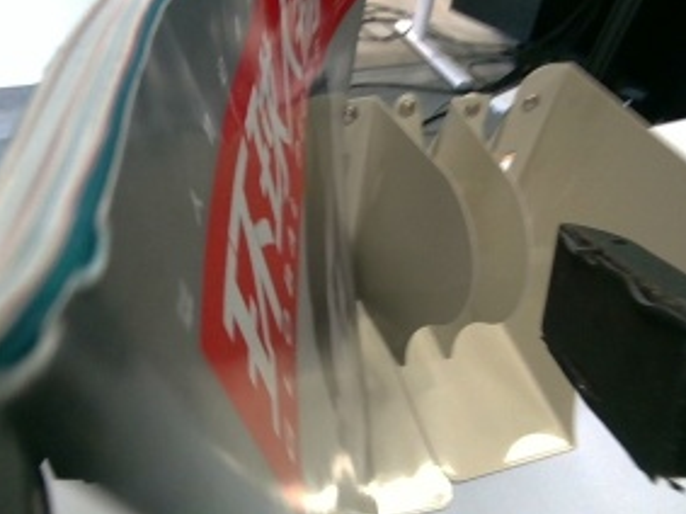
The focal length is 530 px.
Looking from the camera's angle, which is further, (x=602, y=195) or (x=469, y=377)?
(x=469, y=377)

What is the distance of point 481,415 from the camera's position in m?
0.318

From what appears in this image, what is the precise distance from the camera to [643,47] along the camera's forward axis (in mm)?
1611

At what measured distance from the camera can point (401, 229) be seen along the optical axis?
0.874 ft

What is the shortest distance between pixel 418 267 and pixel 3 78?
1703 millimetres

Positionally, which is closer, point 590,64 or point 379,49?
point 590,64

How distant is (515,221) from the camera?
0.231m

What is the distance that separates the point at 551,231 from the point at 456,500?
0.159 metres

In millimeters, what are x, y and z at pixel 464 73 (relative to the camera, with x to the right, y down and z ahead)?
(455, -689, 1998)

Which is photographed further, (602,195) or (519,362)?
(519,362)

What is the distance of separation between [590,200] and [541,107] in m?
0.058

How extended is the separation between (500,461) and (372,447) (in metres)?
0.074

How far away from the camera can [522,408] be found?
0.325m

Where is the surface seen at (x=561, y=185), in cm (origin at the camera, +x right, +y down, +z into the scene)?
(12.0, -3.9, 29.3)

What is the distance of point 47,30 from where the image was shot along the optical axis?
146.9cm

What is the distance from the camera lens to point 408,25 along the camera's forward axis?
7.423 feet

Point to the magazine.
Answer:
(265, 216)

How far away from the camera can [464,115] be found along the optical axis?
27.4 centimetres
